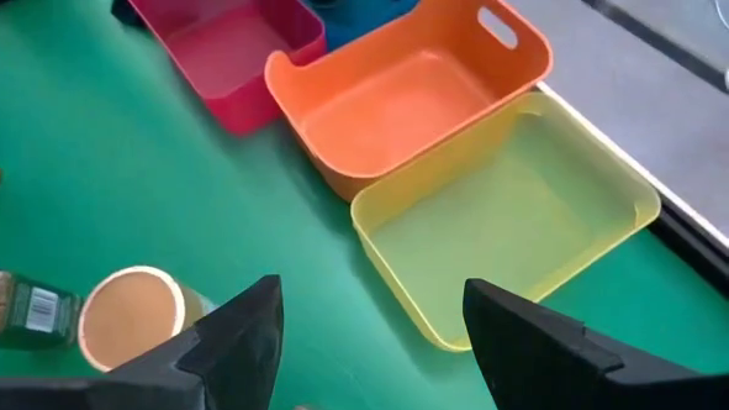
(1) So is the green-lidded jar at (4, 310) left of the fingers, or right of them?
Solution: left
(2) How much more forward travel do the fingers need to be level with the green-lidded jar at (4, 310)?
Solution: about 4.9 inches
